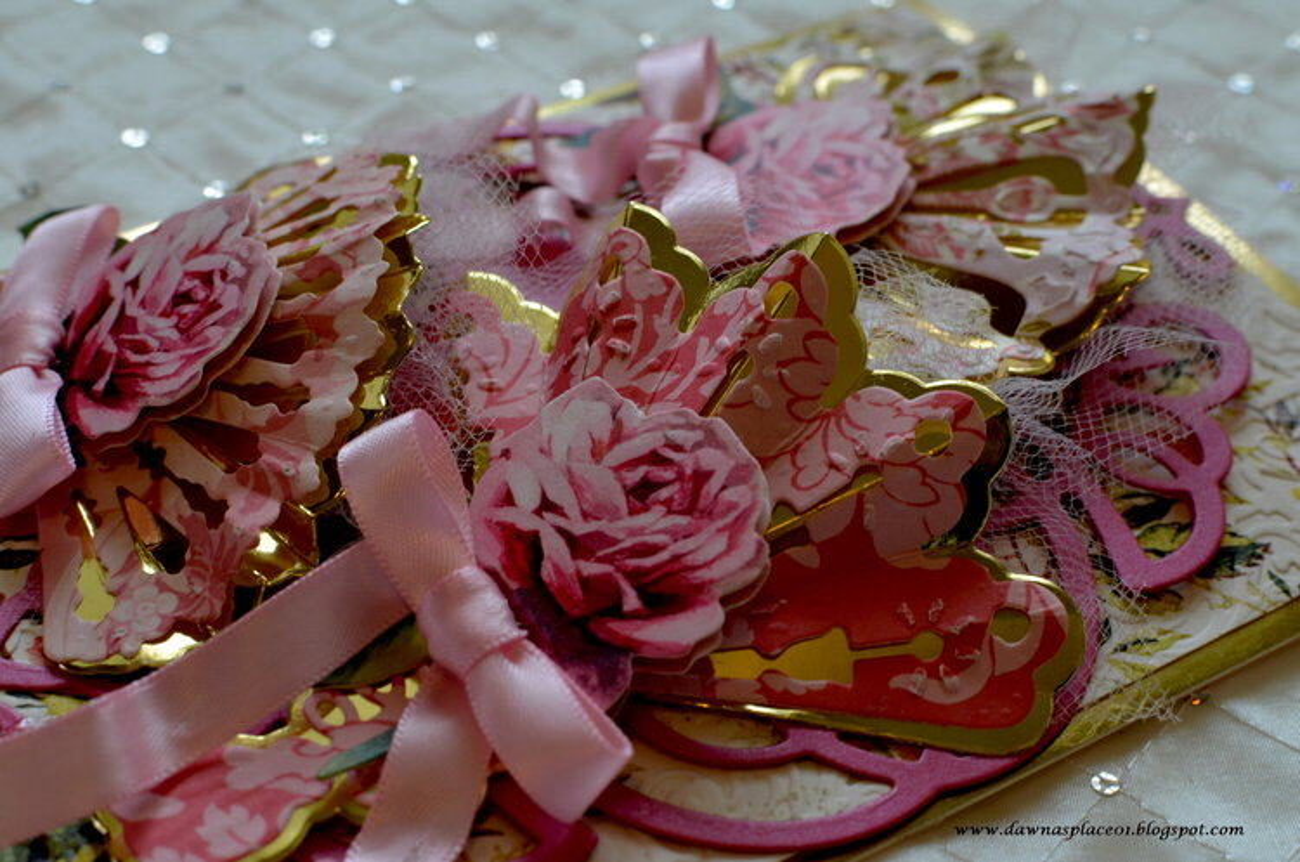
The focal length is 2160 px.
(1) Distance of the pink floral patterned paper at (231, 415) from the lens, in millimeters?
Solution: roughly 262 millimeters
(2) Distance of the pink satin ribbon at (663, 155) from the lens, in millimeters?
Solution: roughly 302 millimeters
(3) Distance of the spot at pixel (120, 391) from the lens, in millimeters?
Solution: roughly 263 millimeters
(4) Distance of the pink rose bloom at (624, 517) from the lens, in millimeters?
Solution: roughly 241 millimeters
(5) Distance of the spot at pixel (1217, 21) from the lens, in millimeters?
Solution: roughly 372 millimeters
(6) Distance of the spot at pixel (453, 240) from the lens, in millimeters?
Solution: roughly 288 millimeters
